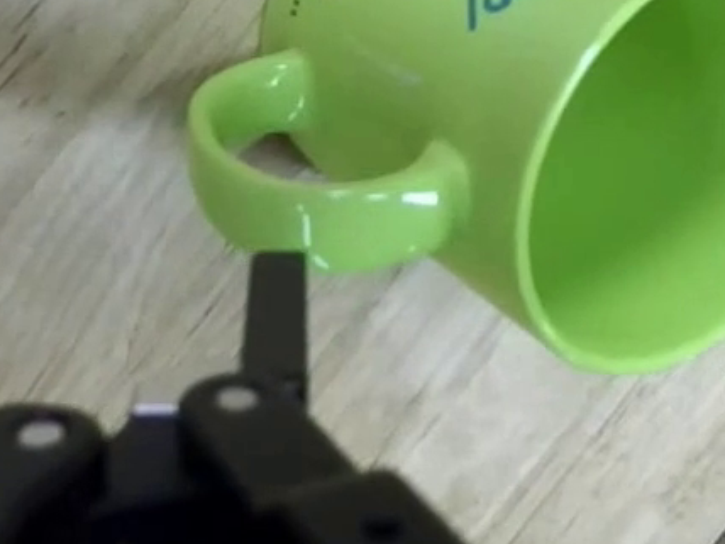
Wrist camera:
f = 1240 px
Operator: How far away from the viewer does the mug seen at 437,53 sit in centimeters?
Robot: 21.9 cm
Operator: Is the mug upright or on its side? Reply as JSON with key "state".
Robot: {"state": "on its side"}
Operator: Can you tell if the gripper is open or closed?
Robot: Not for certain, because only part of the gripper is clearly visible.
Operator: Distance of the point at 366,46 from the lens in centimeters?
Robot: 23.7 cm
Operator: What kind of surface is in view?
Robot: A light wood-grain surface
